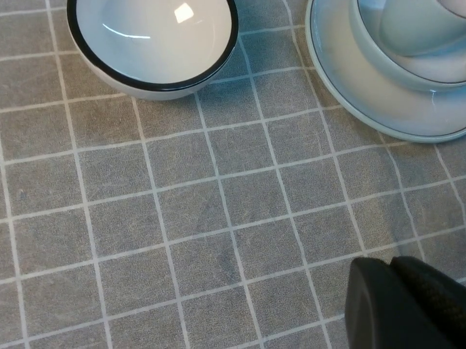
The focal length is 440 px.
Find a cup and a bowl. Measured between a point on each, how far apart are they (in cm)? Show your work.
Cup: pixel (424, 24), depth ≈ 31.5 cm
Bowl: pixel (156, 45), depth ≈ 31.7 cm
Difference across the image ≈ 19.2 cm
Depth difference = 31.7 − 31.5 = 0.2 cm
Straight-line distance = √(difference across the image² + depth difference²) = √(19.2² + 0.2²) = 19.2 cm
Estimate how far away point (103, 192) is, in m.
0.31
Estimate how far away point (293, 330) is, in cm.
30.6
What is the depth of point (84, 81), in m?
0.33
